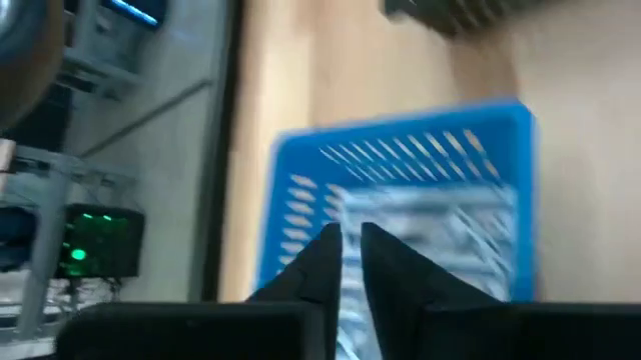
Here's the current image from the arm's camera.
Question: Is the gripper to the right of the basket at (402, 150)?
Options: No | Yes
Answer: No

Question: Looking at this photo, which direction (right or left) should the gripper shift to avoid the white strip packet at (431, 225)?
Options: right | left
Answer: left

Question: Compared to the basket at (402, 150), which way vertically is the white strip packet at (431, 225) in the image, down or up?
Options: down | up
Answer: down

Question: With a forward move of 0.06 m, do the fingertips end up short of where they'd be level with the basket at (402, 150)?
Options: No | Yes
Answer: No

